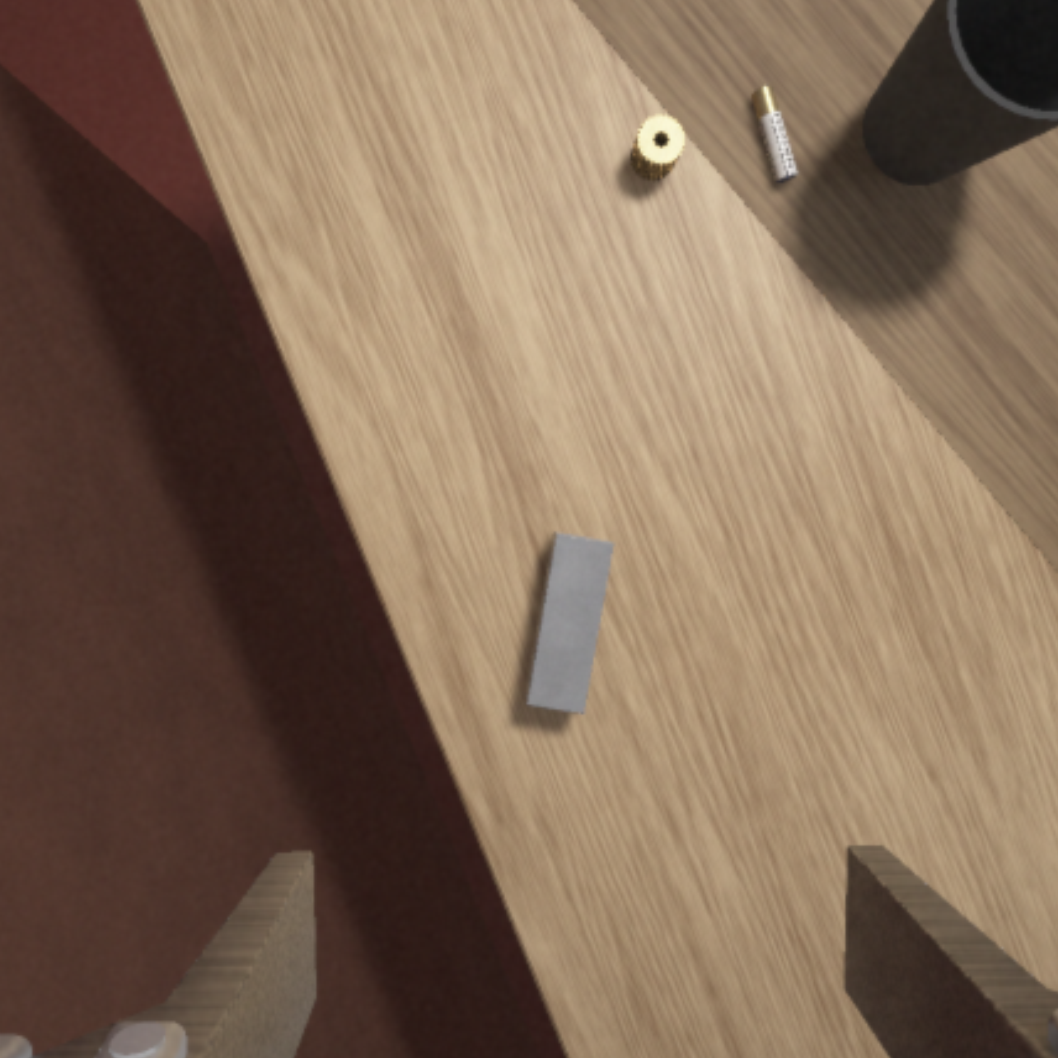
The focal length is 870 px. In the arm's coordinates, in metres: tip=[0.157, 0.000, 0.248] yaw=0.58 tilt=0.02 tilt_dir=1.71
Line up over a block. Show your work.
Block: pixel (569, 621)
Spot straight below the gripper: (522, 615)
Gap right in the picture ≈ 0.022 m
Gap up in the picture ≈ 0.000 m
Picture right, in the arm's axes = (cos(yaw), sin(yaw)) = (cos(0.58), sin(0.58)) = (0.836, 0.548)
Picture up, in the arm's axes = (-sin(yaw), cos(yaw)) = (-0.548, 0.836)
Move = gap right * picture right + gap up * picture up = 0.022 * (0.836, 0.548) + 0.000 * (-0.548, 0.836) = (0.018, 0.012) m
Goal = tip + move = (0.157, 0.000) + (0.018, 0.012) = (0.175, 0.012) m
Length of the move = sqrt(0.018^2 + 0.012^2) = 0.022 m
Lined up before the move (within 0.02 m)? 0.022 >= 0.02, so no
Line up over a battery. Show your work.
Battery: pixel (774, 134)
Spot straight below the gripper: (522, 615)
Gap right in the picture ≈ 0.122 m
Gap up in the picture ≈ 0.234 m
Picture right, in the arm's axes = (cos(yaw), sin(yaw)) = (cos(0.58), sin(0.58)) = (0.836, 0.548)
Picture up, in the arm's axes = (-sin(yaw), cos(yaw)) = (-0.548, 0.836)
Move = gap right * picture right + gap up * picture up = 0.122 * (0.836, 0.548) + 0.234 * (-0.548, 0.836) = (-0.026, 0.262) m
Goal = tip + move = (0.157, 0.000) + (-0.026, 0.262) = (0.131, 0.262) m
Length of the move = sqrt((-0.026)^2 + 0.262^2) = 0.263 m
Lined up before the move (within 0.02 m)? 0.263 >= 0.02, so no
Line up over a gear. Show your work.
Gear: pixel (656, 149)
Spot straight below the gripper: (522, 615)
Gap right in the picture ≈ 0.063 m
Gap up in the picture ≈ 0.222 m
Picture right, in the arm's axes = (cos(yaw), sin(yaw)) = (cos(0.58), sin(0.58)) = (0.836, 0.548)
Picture up, in the arm's axes = (-sin(yaw), cos(yaw)) = (-0.548, 0.836)
Move = gap right * picture right + gap up * picture up = 0.063 * (0.836, 0.548) + 0.222 * (-0.548, 0.836) = (-0.069, 0.220) m
Goal = tip + move = (0.157, 0.000) + (-0.069, 0.220) = (0.088, 0.220) m
Length of the move = sqrt((-0.069)^2 + 0.220^2) = 0.231 m
Lined up before the move (within 0.02 m)? 0.231 >= 0.02, so no
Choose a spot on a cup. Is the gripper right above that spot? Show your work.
Cup: pixel (1022, 45)
Spot straight below the gripper: (522, 615)
Gap right in the picture ≈ 0.223 m
Gap up in the picture ≈ 0.259 m
Picture right, in the arm's axes = (cos(yaw), sin(yaw)) = (cos(0.58), sin(0.58)) = (0.836, 0.548)
Picture up, in the arm's axes = (-sin(yaw), cos(yaw)) = (-0.548, 0.836)
Move = gap right * picture right + gap up * picture up = 0.223 * (0.836, 0.548) + 0.259 * (-0.548, 0.836) = (0.044, 0.339) m
Goal = tip + move = (0.157, 0.000) + (0.044, 0.339) = (0.201, 0.339) m
Length of the move = sqrt(0.044^2 + 0.339^2) = 0.342 m
Lined up (within 0.02 m)? 0.342 >= 0.02, so no
